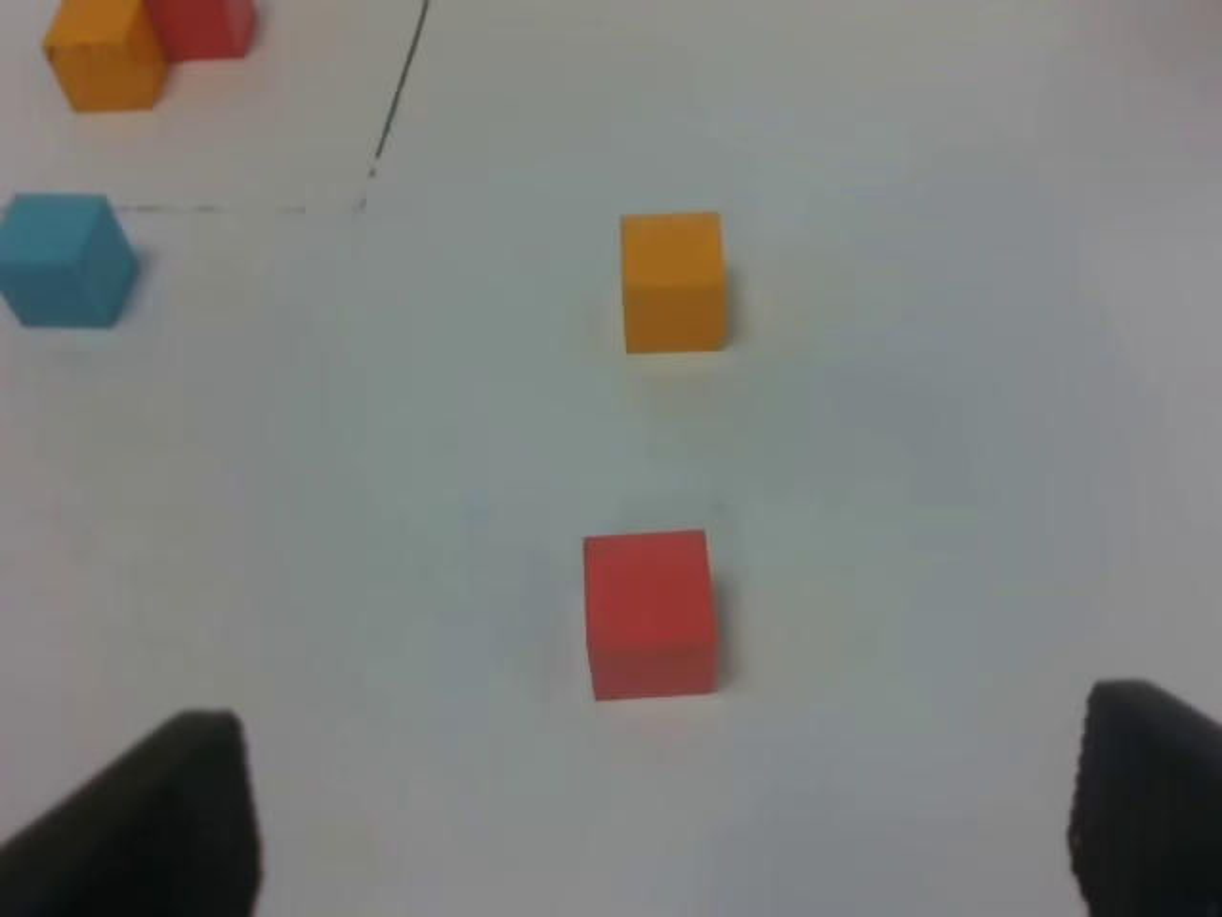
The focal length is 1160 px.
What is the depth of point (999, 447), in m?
0.432
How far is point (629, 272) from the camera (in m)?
0.431
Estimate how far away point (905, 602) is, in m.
0.393
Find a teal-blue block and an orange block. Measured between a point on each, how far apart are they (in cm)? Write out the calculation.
Teal-blue block: at (67, 258), depth ≈ 43.5 cm
Orange block: at (673, 281), depth ≈ 42.9 cm
Offset in the image plane ≈ 22.4 cm
Depth offset = 43.5 - 42.9 = 0.6 cm
Distance = √(offset in the image plane² + depth offset²) = √(22.4² + 0.6²) = 22.4 cm
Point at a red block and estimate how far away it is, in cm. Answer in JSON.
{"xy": [650, 612], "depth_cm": 34.6}
